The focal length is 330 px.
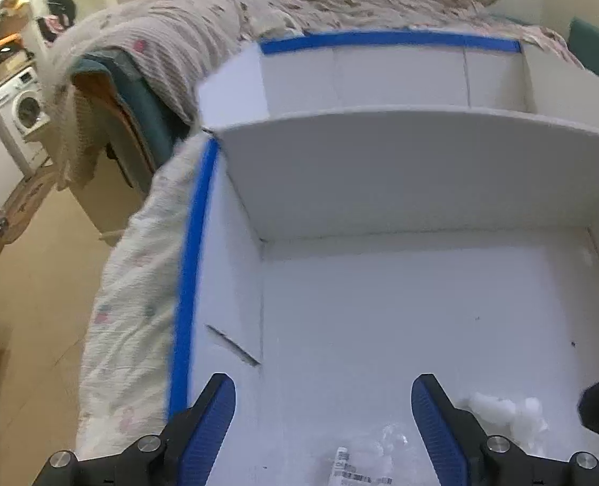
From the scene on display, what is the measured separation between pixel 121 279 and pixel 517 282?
1.193 ft

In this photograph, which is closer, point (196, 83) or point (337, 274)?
point (337, 274)

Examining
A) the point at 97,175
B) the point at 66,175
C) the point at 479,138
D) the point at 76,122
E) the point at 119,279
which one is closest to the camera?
the point at 479,138

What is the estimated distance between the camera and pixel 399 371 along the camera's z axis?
0.681 feet

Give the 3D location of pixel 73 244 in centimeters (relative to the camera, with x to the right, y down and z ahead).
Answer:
(-99.0, -3.4, 119.4)

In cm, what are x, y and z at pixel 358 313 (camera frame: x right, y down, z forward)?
(4.4, 5.2, 23.7)

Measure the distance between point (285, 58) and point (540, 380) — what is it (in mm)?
420

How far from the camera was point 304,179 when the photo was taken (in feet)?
0.72

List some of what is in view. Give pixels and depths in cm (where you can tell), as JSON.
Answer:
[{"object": "white cardboard box", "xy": [433, 196], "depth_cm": 22.8}, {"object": "washing machine", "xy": [25, 108]}, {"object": "barcode label", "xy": [359, 479], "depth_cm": 16.3}, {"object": "floral quilt", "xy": [129, 313], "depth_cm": 27.4}]

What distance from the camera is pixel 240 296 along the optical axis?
0.679ft

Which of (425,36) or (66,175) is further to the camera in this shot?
(66,175)

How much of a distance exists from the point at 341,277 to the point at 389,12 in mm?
1220

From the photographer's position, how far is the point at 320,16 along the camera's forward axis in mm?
1049

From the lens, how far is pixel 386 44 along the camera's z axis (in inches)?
13.33

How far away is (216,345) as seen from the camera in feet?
0.51

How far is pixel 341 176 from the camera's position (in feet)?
0.71

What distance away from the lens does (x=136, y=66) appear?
369 millimetres

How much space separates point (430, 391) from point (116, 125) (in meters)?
0.50
